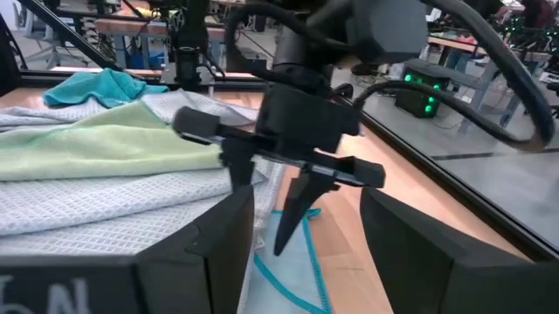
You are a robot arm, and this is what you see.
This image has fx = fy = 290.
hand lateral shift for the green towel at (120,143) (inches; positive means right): -9.6
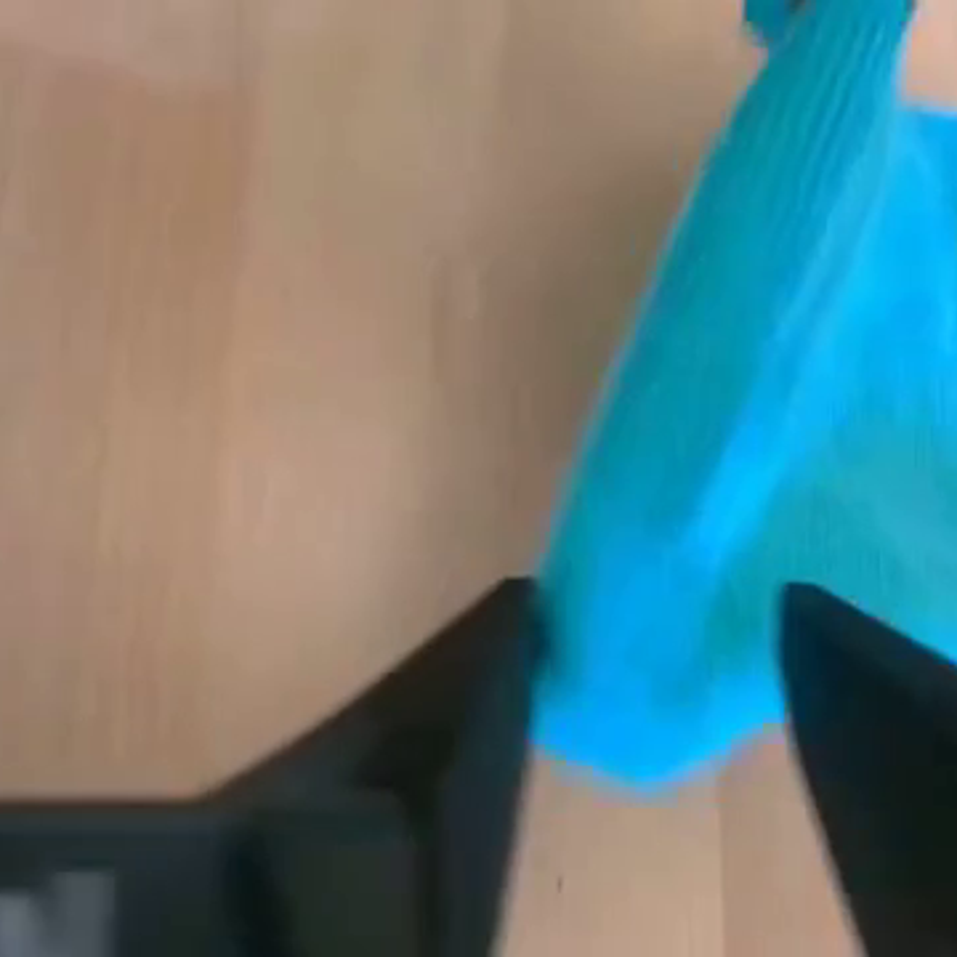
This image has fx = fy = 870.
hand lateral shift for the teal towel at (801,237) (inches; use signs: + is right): +0.6
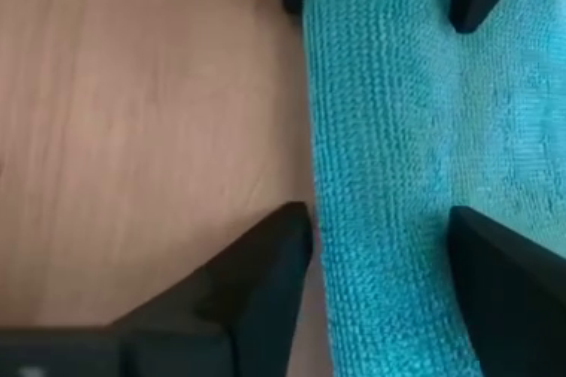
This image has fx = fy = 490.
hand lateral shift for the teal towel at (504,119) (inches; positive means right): +1.3
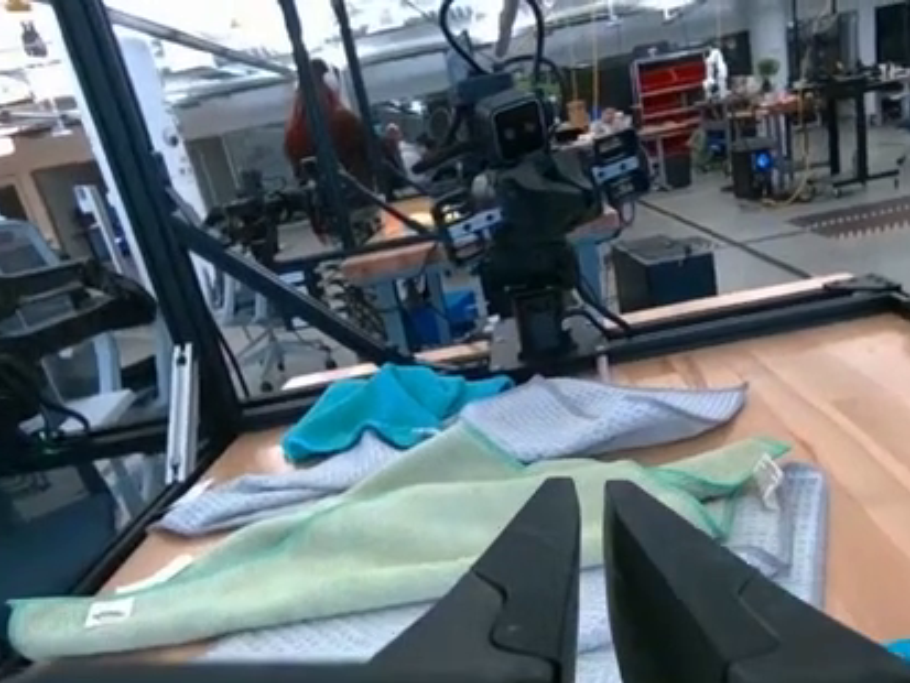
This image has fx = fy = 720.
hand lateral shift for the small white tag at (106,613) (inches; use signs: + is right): -11.0
